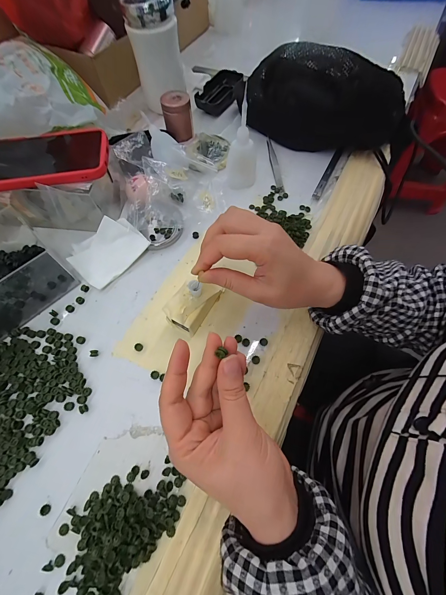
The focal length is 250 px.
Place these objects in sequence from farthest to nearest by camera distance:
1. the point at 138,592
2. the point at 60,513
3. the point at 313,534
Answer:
the point at 60,513 > the point at 138,592 > the point at 313,534

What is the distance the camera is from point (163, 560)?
209 mm

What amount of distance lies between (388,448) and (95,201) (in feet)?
1.29

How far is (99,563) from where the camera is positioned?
0.21 metres

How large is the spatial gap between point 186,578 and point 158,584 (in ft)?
0.08

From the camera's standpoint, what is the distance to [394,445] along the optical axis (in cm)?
20.1

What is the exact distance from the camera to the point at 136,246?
1.103 feet

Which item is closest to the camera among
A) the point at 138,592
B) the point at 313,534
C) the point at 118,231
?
the point at 313,534

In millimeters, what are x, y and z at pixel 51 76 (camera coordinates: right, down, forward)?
(-233, -301, 346)

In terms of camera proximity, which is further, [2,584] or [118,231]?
[118,231]

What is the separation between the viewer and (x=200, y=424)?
0.19 meters

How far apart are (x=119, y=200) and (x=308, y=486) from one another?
402 mm

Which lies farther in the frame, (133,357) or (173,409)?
(133,357)

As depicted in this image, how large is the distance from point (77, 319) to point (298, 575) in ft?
0.99

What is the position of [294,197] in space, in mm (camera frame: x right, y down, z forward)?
(107, -150, 381)

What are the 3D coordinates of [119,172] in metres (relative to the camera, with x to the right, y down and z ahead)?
(-0.151, -0.182, 0.372)

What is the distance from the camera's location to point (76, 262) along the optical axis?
32.3 cm

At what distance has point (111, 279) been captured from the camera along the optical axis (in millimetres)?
325

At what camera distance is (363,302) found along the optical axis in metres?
0.24

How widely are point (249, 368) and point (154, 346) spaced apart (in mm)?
110

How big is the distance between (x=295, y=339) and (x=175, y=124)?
0.38 metres

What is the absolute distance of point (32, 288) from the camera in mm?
318

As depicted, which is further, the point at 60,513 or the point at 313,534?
the point at 60,513
